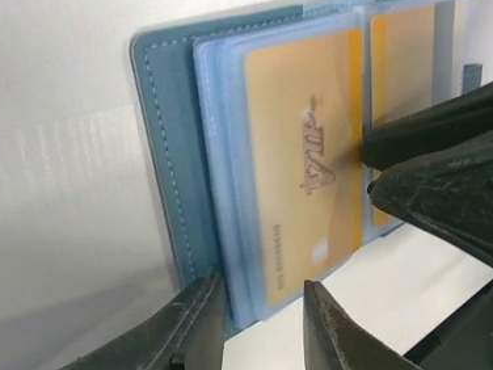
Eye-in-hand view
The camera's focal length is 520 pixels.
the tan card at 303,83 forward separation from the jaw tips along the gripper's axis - 6 centimeters.
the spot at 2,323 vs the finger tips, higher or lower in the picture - Lower.
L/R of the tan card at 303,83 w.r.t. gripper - Right.
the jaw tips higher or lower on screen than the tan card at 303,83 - Lower.
